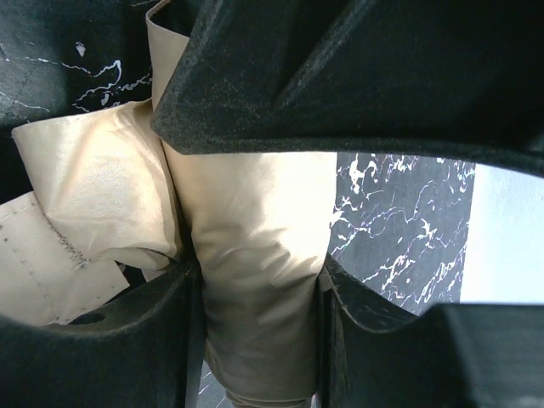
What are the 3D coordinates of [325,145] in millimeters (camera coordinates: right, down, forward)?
(12, -13, 79)

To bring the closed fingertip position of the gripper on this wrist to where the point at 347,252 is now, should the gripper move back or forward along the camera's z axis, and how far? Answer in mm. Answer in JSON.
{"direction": "forward", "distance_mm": 110}

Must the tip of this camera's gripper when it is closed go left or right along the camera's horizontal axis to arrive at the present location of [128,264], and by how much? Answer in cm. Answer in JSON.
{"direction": "left", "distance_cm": 4.3}

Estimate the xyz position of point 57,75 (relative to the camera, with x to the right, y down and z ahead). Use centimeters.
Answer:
(-6.2, -3.7, 10.7)

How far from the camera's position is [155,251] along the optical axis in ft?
0.40

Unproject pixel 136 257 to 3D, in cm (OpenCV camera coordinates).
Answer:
(-4.4, 1.7, 12.1)

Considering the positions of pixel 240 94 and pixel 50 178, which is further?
pixel 50 178

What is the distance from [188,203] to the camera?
0.12 m

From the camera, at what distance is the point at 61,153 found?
10.2cm

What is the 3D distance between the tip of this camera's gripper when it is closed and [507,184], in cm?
53.4

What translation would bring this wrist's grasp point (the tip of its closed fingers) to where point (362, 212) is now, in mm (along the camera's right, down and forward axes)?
(71, -13, 120)

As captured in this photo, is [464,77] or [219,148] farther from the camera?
[219,148]

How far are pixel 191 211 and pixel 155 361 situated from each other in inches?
2.25

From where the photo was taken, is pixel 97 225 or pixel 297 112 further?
pixel 97 225

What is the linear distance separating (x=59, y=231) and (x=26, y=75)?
0.144ft

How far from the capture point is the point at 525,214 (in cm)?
53.2

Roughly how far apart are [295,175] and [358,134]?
34mm

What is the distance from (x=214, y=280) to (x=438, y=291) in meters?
0.43

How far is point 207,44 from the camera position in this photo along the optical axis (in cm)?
7.3

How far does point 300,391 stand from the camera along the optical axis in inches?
4.95

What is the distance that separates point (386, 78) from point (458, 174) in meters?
0.46

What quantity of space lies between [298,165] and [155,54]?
52mm

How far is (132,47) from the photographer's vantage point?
0.404 feet

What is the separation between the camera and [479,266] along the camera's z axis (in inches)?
22.78

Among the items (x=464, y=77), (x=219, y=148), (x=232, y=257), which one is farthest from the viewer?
(x=232, y=257)

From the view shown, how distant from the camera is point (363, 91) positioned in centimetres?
6.9

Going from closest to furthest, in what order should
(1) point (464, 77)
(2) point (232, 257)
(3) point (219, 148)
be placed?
(1) point (464, 77), (3) point (219, 148), (2) point (232, 257)
